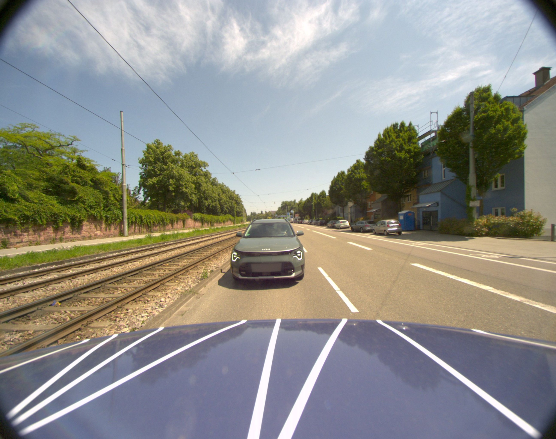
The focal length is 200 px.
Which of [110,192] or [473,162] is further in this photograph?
[110,192]

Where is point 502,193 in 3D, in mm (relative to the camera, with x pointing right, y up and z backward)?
(17997, 2286, -15699)

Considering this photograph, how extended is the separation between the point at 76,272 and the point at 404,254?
515 inches

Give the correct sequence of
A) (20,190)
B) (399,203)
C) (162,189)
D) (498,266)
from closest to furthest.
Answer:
(498,266) < (20,190) < (399,203) < (162,189)

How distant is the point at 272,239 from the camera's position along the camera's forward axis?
6362 millimetres

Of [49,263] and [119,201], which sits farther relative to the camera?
[119,201]

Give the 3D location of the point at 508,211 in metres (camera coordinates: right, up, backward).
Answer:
(17.95, 0.79, -15.24)

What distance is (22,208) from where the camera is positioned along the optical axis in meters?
11.1

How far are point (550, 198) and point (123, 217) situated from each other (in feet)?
113

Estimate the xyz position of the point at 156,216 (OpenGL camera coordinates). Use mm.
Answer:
(-14624, 652, -23363)

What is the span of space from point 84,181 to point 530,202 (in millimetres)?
33472

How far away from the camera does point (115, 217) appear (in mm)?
17385

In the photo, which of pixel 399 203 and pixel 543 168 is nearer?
pixel 543 168

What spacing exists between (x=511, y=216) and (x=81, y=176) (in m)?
32.6

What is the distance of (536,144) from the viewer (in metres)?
14.3

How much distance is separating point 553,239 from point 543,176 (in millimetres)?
4644

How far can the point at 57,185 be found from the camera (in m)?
13.5

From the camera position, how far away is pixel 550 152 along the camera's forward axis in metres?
14.2

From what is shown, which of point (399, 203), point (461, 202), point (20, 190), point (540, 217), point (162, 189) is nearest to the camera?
point (20, 190)

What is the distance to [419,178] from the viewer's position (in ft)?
82.4

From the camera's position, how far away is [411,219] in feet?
70.0

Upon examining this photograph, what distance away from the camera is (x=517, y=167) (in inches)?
577

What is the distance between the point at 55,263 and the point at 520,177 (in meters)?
27.9
